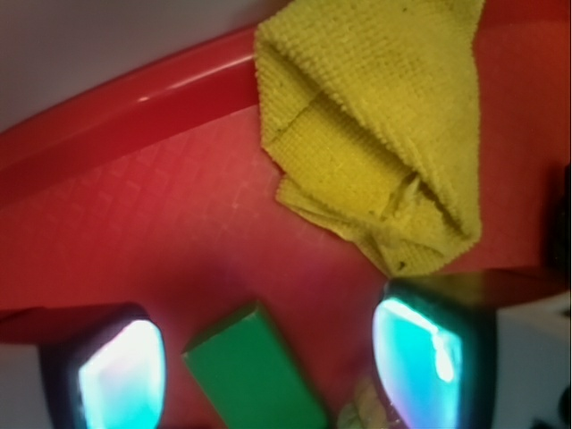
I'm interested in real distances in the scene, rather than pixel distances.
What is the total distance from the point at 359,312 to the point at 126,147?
0.099 meters

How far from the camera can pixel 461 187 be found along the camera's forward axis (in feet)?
0.268

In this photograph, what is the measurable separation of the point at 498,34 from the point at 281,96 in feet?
0.291

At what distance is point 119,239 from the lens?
0.103 metres

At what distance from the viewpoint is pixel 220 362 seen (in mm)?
87

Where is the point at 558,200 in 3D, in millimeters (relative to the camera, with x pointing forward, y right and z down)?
(100, 108, -7)

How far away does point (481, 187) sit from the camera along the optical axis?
3.97 inches

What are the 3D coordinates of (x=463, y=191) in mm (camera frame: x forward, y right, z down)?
(82, 55, -8)

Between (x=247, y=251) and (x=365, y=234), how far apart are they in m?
0.040

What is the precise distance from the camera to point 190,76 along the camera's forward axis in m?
0.087

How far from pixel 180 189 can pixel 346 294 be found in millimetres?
68

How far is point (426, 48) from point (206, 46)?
0.062m

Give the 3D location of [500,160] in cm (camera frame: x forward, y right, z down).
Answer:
(10.0, 8.3, -2.1)

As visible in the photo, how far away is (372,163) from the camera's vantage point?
8.6 centimetres

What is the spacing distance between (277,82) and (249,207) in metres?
0.041

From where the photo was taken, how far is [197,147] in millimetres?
102

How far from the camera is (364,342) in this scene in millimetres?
103

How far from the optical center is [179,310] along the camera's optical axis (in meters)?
0.103
